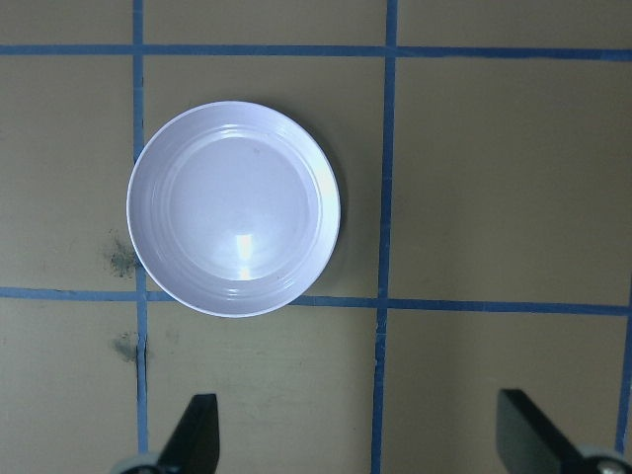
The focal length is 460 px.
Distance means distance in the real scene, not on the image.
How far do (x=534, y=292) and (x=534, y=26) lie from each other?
0.250m

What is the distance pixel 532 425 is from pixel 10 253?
0.507m

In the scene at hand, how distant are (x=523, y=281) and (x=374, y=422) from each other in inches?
7.99

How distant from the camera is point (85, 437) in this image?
1.567 feet

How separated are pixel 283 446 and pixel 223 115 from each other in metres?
0.336

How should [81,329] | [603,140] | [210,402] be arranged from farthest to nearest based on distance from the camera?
[81,329]
[603,140]
[210,402]

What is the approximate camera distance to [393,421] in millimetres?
460

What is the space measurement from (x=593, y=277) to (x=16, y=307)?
1.896ft

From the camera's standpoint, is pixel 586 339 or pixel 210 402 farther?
pixel 586 339

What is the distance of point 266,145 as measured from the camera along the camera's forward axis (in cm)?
43.7

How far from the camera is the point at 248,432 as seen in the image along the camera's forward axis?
0.469 meters

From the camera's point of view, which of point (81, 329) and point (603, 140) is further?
point (81, 329)

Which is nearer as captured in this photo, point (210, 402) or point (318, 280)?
point (210, 402)

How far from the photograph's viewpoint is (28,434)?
0.480m

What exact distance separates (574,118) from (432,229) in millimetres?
166

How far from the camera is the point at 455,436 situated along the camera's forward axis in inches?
18.05

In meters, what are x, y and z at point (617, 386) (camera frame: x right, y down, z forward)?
(0.291, 0.150, 0.446)

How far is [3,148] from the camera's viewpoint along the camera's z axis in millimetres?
453

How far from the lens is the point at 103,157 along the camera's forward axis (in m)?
0.449

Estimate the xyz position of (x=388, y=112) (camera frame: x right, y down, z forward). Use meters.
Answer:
(0.063, -0.116, 0.432)

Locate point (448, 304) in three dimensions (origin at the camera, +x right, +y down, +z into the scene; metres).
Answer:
(0.124, 0.069, 0.447)

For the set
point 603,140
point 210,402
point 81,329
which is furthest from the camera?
point 81,329

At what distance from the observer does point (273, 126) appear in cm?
42.6
